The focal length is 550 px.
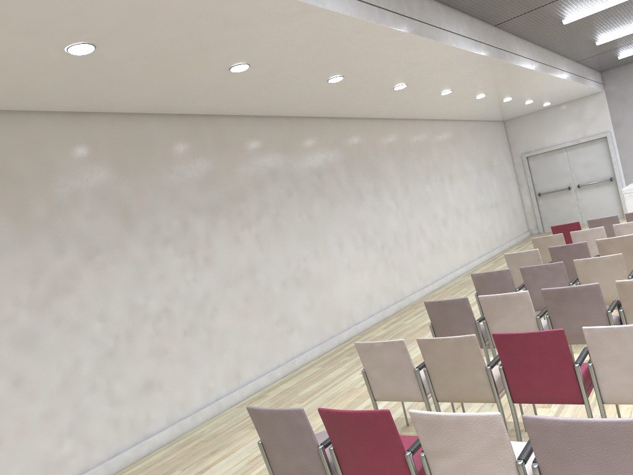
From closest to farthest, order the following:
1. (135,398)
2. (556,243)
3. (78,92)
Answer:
(78,92) < (135,398) < (556,243)

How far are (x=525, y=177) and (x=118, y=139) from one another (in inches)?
525

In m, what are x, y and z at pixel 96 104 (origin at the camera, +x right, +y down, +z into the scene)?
(-2.17, -1.32, 5.41)

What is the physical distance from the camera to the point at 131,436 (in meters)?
5.43

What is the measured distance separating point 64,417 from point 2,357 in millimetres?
784

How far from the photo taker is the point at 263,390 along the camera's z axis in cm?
676

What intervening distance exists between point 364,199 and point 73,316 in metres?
5.57

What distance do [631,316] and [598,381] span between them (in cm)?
120

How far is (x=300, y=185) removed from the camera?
8.22m

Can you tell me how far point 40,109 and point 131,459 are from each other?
3.46m

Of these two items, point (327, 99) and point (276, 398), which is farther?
point (327, 99)

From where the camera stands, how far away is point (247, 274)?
7050mm

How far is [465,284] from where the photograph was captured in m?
10.8

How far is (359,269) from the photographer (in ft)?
29.7

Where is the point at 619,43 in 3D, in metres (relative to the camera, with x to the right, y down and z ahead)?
(6.28, -4.02, 11.35)

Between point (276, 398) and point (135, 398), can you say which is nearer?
point (135, 398)

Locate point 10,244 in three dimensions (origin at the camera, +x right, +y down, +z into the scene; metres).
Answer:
(-2.71, 0.06, 4.85)

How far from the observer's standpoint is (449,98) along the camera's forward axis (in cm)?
998

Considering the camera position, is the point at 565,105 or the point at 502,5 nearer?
the point at 502,5

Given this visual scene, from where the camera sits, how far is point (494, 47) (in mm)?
7686

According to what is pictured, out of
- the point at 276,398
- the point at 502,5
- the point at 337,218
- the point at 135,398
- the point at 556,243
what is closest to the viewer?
the point at 135,398

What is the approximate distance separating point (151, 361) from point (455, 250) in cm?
806

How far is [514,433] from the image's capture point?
13.3 feet
